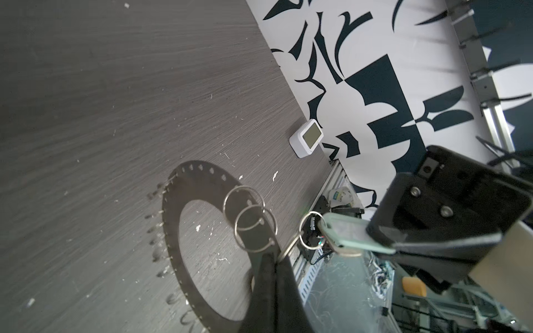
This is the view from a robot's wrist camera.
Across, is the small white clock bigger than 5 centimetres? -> yes
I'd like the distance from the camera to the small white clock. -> approx. 58.2 centimetres
